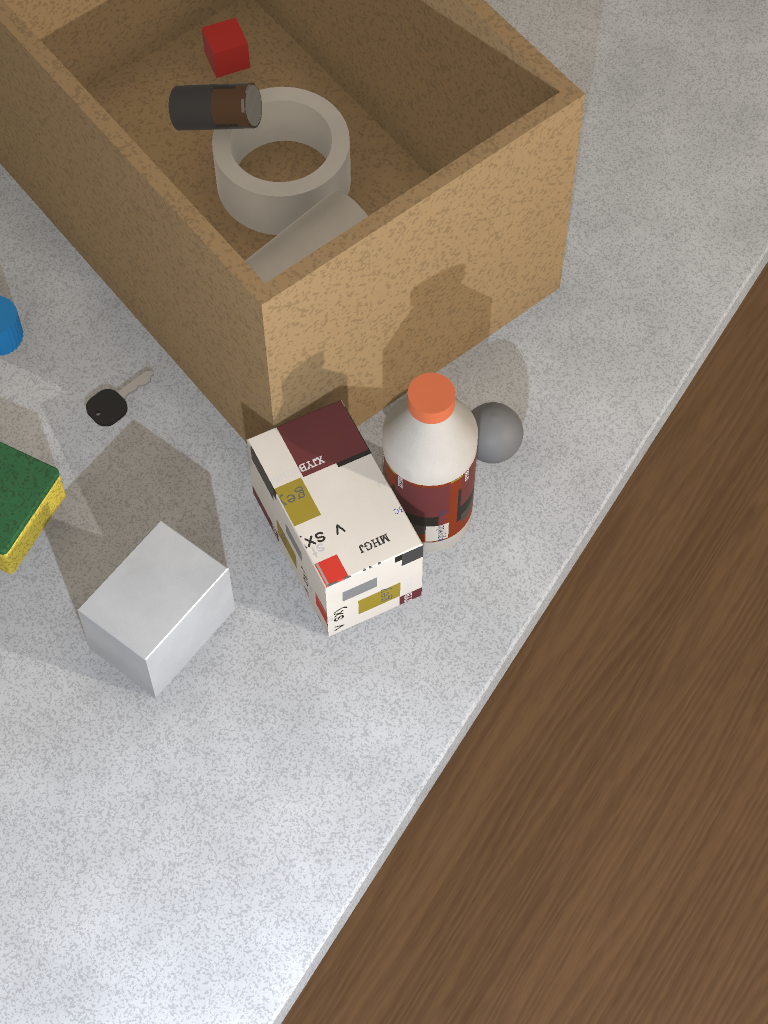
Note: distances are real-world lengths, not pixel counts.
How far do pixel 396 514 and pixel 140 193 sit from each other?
264mm

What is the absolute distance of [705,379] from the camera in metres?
2.203

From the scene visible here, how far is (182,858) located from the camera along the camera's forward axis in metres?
1.290

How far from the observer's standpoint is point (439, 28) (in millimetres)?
1387

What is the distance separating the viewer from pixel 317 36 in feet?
5.123

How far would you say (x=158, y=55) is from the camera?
1595 mm

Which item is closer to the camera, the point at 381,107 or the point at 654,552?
the point at 381,107

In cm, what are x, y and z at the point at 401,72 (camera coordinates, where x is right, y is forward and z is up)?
(1.3, 147.6, 32.1)

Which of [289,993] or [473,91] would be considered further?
[473,91]

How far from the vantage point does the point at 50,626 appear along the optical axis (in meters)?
1.367

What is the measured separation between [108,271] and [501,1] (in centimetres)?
40.7

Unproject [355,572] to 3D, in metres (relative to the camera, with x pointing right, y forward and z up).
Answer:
(-0.018, 1.300, -0.039)

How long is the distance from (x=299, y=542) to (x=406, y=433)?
0.103 metres

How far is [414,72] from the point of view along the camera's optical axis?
4.786ft

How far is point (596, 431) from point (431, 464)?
192mm

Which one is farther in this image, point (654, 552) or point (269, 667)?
point (654, 552)

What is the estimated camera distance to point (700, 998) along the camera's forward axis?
6.188 ft
